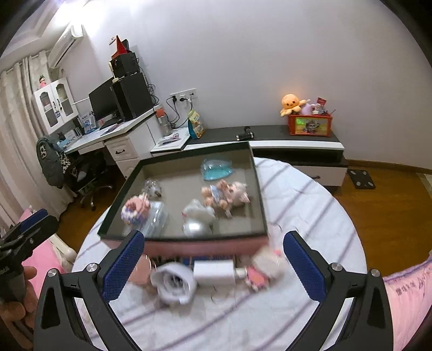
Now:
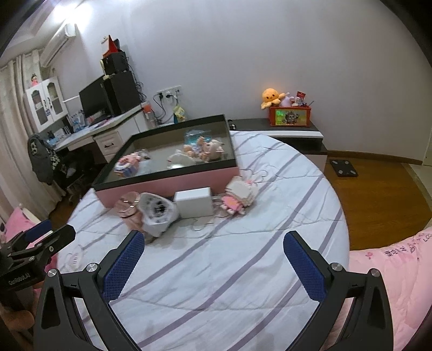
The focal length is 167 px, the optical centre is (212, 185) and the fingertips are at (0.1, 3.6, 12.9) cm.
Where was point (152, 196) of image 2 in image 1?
[167, 271]
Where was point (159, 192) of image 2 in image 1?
[174, 252]
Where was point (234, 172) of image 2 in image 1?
[261, 242]
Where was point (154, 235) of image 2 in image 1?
[170, 304]
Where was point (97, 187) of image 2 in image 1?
[103, 236]
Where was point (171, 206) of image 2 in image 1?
[189, 282]
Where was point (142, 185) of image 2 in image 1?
[153, 247]
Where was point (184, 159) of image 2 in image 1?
[202, 215]
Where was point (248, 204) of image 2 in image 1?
[274, 277]
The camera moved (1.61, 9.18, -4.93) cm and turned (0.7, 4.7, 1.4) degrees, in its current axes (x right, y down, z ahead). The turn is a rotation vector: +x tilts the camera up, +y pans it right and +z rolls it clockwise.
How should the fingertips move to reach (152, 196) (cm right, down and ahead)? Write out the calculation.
Same point in image 1: (167, 271)
Lens distortion: too large to triangulate
Depth: about 22.0 cm
Right of the camera: about -8.3 cm
Down from the camera: about 1.5 cm
From the fingertips = (right, down, depth) - fingertips = (-8.3, 1.5, 22.0) - (0.1, 3.6, 12.9) = (-8.4, -2.1, 9.1) cm
Is that point where the fingertips would close? no
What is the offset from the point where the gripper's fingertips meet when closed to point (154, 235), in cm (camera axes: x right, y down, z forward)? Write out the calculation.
Same point in image 1: (170, 304)
Lens distortion: too large to triangulate
Depth: about 21.8 cm
Right of the camera: about -8.3 cm
Down from the camera: about 7.1 cm
From the fingertips = (right, down, depth) - fingertips = (-8.3, 7.1, 21.8) - (0.1, 3.6, 12.9) = (-8.4, 3.5, 8.9) cm
Is that point where the fingertips would close? no
